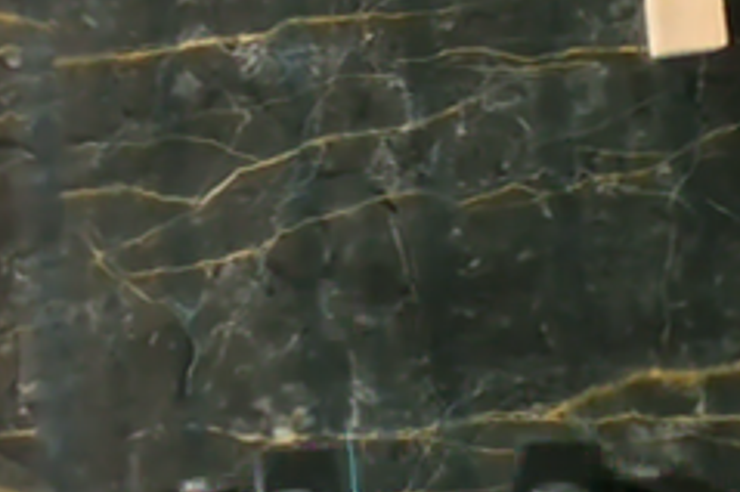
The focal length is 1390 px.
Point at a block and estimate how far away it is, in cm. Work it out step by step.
Pixel: (692, 20)
Opposite edges: (646, 24), (726, 14)
Size in the image = sqrt((726 - 646)**2 + (24 - 14)**2) = 81 px
Actual size ~ 2.4 cm
Distance = focal length * actual size / size in the image = 1390 * 2.4 / 81 = 41.2 cm
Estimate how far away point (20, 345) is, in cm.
42.2
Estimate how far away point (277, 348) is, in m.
0.423
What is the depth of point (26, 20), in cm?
43.0
